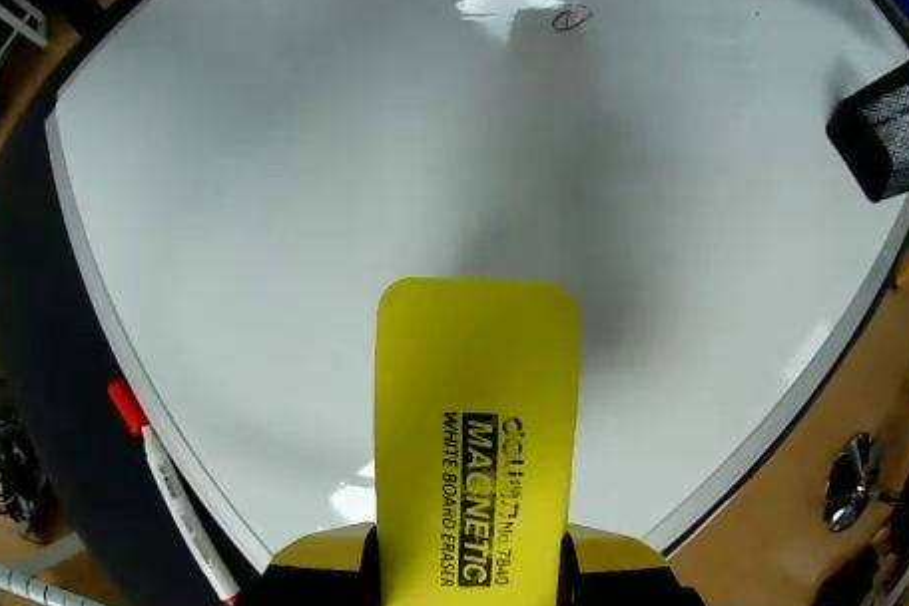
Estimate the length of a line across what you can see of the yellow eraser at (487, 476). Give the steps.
True size ≈ 4.4 cm
Endpoints: (375, 476), (569, 476)
Size in pixels = 569 - 375 = 194 px
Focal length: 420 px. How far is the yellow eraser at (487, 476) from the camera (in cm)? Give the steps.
Distance = focal length · true size / size in pixels = 420 · 4.4 / 194 = 9.5 cm
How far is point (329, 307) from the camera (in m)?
0.196
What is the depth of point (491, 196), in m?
0.196
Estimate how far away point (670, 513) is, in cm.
20.0
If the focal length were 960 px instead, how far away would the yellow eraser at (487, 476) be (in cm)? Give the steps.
Distance = focal length · true size / size in pixels = 960 · 4.4 / 194 = 21.8 cm
